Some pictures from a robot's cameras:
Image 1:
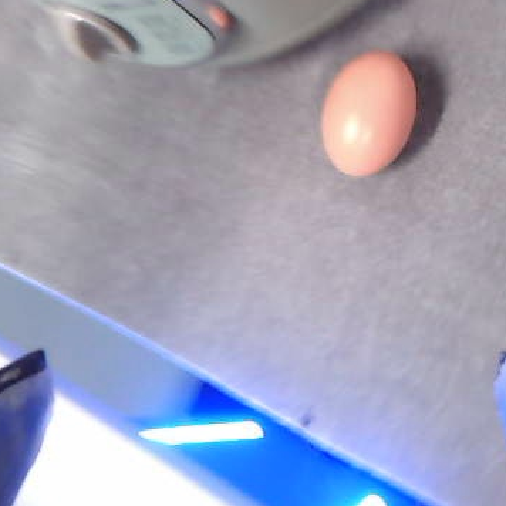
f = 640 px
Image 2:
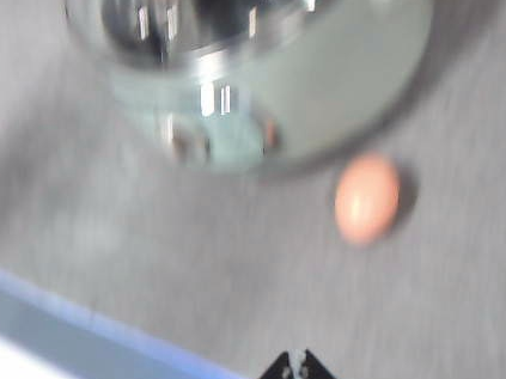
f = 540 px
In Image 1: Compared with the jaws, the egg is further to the right in the image.
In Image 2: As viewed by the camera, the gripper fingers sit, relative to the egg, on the left.
